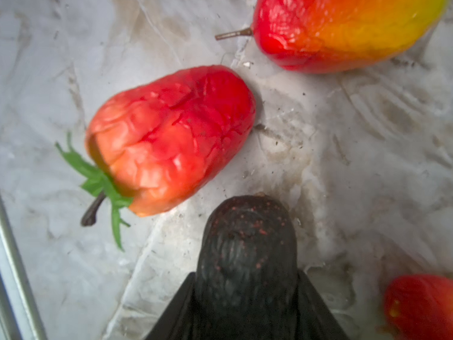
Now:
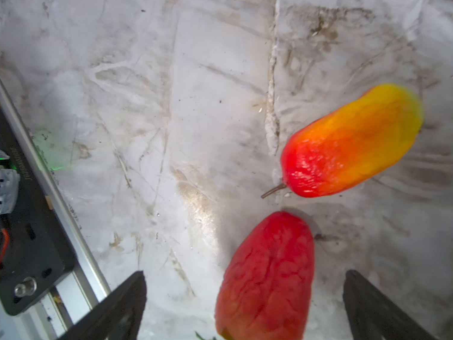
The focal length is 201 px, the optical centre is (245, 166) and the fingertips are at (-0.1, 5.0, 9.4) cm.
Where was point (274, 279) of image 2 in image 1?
[186, 113]
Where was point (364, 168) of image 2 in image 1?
[354, 33]
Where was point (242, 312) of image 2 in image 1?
[126, 122]
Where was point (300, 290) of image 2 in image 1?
[214, 151]
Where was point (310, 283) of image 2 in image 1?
[229, 156]
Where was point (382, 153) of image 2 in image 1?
[383, 23]
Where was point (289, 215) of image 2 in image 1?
[239, 79]
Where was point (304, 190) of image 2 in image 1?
[274, 33]
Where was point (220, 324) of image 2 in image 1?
[91, 129]
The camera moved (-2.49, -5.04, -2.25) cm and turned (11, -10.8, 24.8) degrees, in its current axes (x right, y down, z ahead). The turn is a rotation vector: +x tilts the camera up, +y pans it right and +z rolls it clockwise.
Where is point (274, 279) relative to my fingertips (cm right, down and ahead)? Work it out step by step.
In image 1: (186, 113)
Lens distortion: small, but non-square pixels can throw off triangulation
Depth ≈ 10.3 cm
Right of the camera ≈ 1.5 cm
Down from the camera ≈ 5.4 cm
Offset = (right, down, depth) - fingertips = (1.5, 5.4, 10.3) - (-0.1, 5.0, 9.4) = (1.6, 0.4, 0.9) cm
Between the fingers? maybe
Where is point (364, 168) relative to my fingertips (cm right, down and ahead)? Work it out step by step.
In image 1: (354, 33)
Lens distortion: small
Without the rotation = (354, 33) rotated by (-11, 10.8, -24.8) degrees = (331, 34)
Disparity in y = 34 - 168 = -134 px
Pixels from centre = 34 - 166 = -132 px
Depth = (focal length · move down - pixels from centre · move ahead) / disparity = (201 · (-5.04) - (-132) · (-2.25)) / (-134) = (-1013.04 - 297) / (-134) = -1310.04 / (-134) = 9.8 cm
Right of the camera = (x - centre x) · depth / focal length = (364 - 245) · 9.8 / 201 = 5.8 cm
Down from the camera = (y - centre y) · depth / focal length = (168 - 166) · 9.8 / 201 = 0.1 cm
Offset = (right, down, depth) - fingertips = (5.8, 0.1, 9.8) - (-0.1, 5.0, 9.4) = (5.9, -4.9, 0.4) cm
Between the fingers? no
